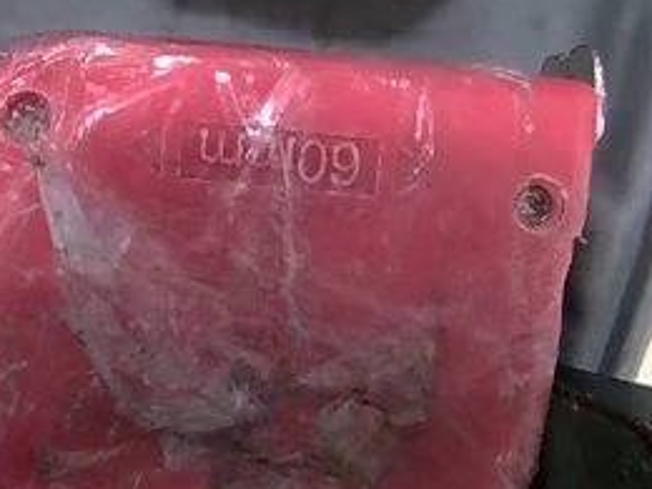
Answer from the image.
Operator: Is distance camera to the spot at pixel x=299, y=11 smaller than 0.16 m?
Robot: Yes
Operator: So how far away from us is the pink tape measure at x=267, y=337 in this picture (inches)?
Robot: Looks like 3.3 in.
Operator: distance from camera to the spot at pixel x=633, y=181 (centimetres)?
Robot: Roughly 9.9 cm.
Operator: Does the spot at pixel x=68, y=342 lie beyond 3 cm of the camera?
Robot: Yes
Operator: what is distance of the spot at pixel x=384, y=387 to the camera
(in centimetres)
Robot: That's 8.7 cm.
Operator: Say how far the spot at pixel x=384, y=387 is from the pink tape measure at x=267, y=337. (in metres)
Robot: Just about 0.011 m.
